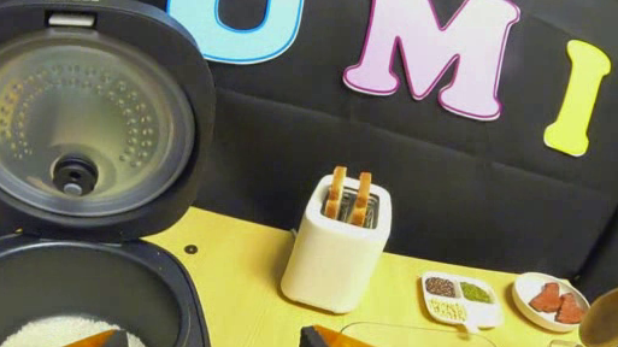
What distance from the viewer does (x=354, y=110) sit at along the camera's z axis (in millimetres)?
756

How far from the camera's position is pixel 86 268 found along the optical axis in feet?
1.035

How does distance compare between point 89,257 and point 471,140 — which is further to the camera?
point 471,140

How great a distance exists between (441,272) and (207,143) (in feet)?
1.910

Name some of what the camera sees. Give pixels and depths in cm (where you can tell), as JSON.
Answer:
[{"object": "clear container", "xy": [410, 340]}, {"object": "dark rice cooker", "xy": [64, 321], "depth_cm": 30.9}, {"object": "white toaster", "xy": [336, 259], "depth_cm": 50.4}]

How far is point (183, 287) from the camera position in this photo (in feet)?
1.026

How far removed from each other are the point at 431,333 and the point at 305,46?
0.620 meters

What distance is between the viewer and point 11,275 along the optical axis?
25.9 cm

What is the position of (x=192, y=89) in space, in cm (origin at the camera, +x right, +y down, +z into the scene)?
(-8.2, -6.8, 26.0)

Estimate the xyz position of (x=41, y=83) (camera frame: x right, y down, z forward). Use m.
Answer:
(-0.195, -0.077, 0.228)

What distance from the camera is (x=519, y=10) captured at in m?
0.679

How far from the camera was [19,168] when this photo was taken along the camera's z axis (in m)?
0.269

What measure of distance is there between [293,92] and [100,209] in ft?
1.669

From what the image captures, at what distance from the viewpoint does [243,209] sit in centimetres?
80.9

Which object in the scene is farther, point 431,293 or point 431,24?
point 431,24

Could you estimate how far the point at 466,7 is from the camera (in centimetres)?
69.1

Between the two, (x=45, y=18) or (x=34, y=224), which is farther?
(x=34, y=224)

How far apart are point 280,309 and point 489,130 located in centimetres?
57.9
